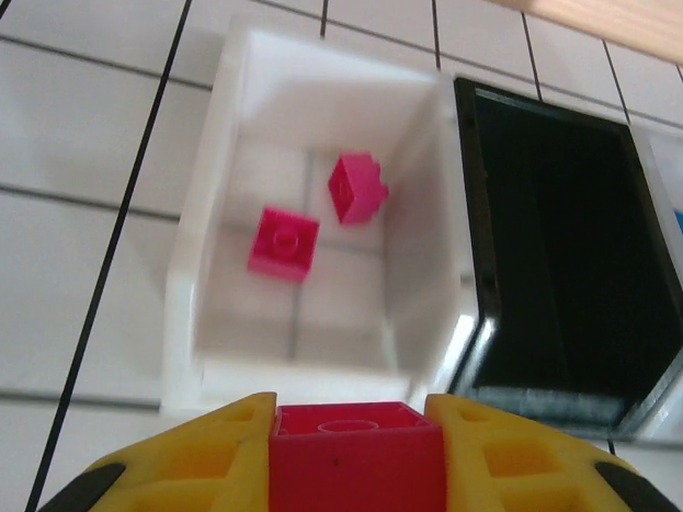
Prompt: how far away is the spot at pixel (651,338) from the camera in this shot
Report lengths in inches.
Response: about 8.7 inches

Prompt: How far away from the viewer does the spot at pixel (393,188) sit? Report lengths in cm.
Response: about 27.7 centimetres

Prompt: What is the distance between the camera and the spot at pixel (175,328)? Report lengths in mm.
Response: about 159 millimetres

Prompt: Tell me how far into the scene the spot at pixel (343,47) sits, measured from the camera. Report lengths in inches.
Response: about 8.9 inches

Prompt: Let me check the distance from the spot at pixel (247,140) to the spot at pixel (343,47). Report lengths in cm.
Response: about 8.4 centimetres

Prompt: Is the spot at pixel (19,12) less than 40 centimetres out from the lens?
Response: yes

